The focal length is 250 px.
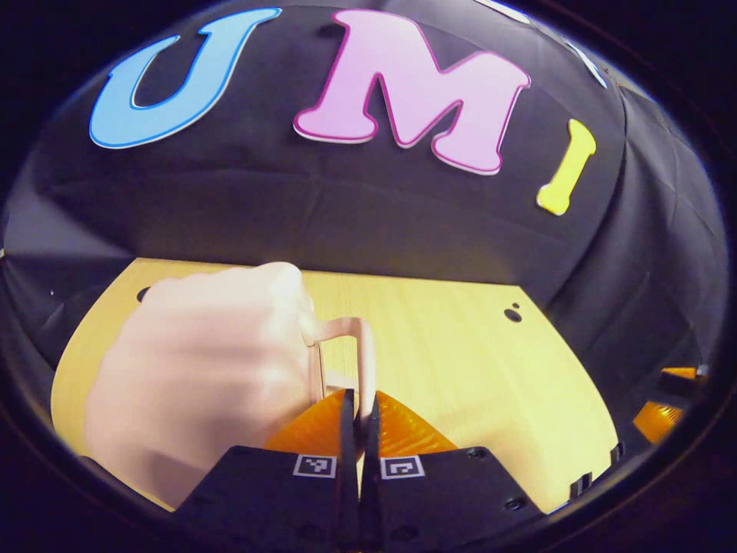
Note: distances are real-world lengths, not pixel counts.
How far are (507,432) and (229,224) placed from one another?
0.66 meters

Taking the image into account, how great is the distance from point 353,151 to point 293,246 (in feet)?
0.72

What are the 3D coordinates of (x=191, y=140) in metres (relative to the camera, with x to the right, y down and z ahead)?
(-0.250, -0.224, 0.230)

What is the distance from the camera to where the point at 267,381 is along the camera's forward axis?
14.3cm

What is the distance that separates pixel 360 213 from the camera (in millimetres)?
398

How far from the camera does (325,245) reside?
445mm

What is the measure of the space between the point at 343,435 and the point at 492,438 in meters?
0.40

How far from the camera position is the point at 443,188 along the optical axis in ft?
1.25

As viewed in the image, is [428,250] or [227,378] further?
[428,250]

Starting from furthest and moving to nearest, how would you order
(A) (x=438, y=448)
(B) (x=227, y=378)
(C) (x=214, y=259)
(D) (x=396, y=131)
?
(C) (x=214, y=259)
(D) (x=396, y=131)
(B) (x=227, y=378)
(A) (x=438, y=448)

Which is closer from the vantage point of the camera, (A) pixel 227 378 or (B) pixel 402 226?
(A) pixel 227 378

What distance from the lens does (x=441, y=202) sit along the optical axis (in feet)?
1.32

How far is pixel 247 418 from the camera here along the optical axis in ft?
0.39

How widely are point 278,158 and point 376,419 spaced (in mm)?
355

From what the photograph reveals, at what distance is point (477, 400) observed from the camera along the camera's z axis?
372 millimetres

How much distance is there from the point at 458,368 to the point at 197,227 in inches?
22.74

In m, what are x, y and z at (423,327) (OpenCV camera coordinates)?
(0.116, 0.121, 0.501)

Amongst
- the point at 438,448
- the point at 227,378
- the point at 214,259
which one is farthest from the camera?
the point at 214,259

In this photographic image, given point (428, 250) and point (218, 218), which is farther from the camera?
point (428, 250)

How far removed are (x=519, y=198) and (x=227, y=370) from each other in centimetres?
56.1

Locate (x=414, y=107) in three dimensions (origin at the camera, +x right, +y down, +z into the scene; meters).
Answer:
(0.067, -0.272, 0.266)

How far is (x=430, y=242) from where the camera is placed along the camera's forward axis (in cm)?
47.5

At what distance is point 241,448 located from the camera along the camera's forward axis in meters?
0.06
